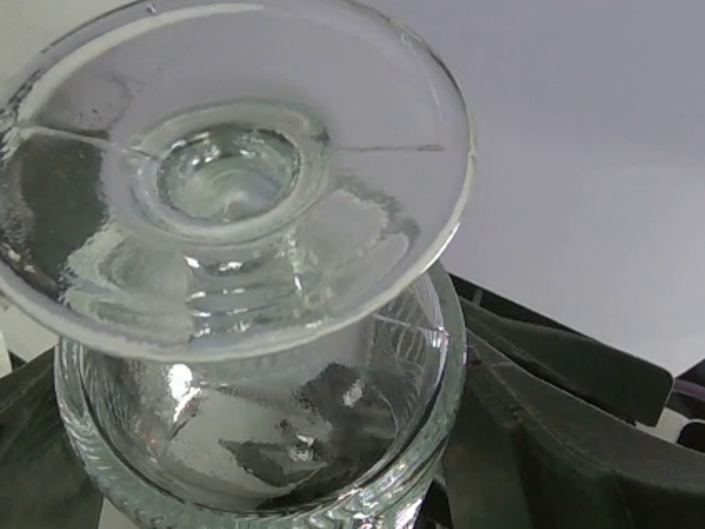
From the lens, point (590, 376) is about 9.5 in away.
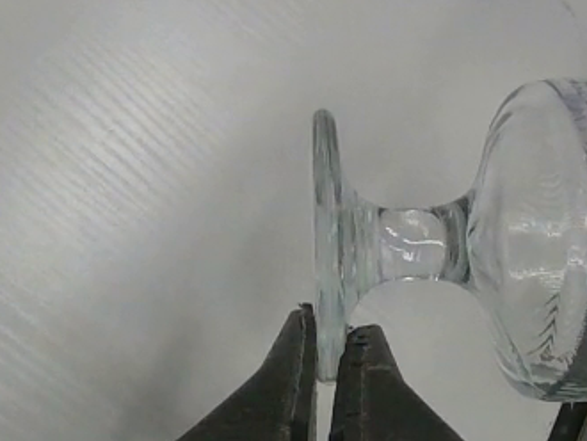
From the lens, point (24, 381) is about 8.0 in away.
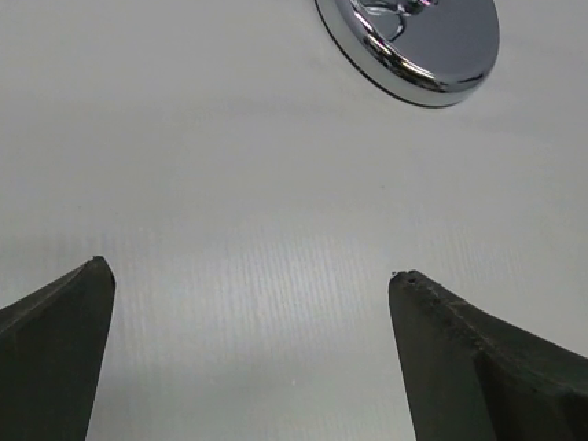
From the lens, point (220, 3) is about 11.4 in away.
